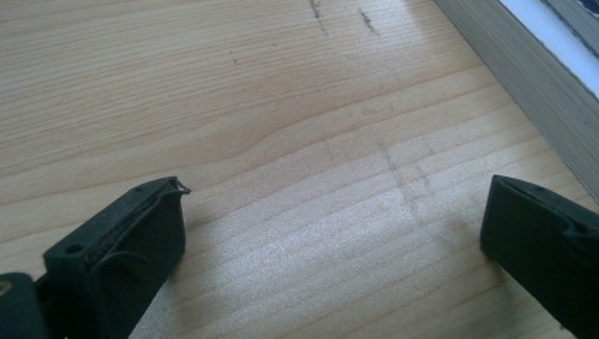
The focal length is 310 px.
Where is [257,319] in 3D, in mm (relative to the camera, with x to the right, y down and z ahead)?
(-12, 43, 87)

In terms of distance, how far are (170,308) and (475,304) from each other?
89 mm

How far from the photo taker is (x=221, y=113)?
11.8 cm

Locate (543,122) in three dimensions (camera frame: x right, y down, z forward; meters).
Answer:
(0.090, -0.017, 0.111)

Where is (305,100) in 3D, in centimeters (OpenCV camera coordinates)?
(0.3, -2.7, 12.0)

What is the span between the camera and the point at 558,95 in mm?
103

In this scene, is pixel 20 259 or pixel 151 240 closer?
pixel 151 240

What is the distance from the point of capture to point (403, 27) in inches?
5.45

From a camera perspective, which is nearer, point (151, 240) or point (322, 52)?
point (151, 240)

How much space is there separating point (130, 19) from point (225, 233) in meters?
0.116

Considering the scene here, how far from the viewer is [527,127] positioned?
11.4cm

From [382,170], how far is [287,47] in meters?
0.069

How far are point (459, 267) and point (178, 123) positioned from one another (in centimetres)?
10.9

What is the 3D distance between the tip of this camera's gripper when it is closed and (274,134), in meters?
0.027

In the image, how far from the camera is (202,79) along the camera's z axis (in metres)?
0.126

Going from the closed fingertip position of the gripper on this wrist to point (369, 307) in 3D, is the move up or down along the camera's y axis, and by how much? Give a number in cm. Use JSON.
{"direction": "down", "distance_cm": 3.3}

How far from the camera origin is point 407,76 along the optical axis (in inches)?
4.94

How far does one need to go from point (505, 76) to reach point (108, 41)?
0.169m

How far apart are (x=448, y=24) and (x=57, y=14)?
7.21 inches

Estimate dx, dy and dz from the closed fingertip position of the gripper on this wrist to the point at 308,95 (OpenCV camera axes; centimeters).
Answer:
(-0.7, -3.6, 0.9)

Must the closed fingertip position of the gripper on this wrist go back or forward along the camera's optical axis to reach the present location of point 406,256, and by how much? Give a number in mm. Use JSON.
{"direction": "back", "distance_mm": 18}

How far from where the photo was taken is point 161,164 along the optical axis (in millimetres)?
109

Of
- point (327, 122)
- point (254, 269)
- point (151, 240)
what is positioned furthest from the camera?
point (327, 122)

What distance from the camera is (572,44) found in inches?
4.03

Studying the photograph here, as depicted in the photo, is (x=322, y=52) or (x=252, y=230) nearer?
(x=252, y=230)

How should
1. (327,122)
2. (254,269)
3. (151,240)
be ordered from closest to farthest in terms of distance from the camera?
1. (151,240)
2. (254,269)
3. (327,122)

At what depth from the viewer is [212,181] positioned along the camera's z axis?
0.106 metres
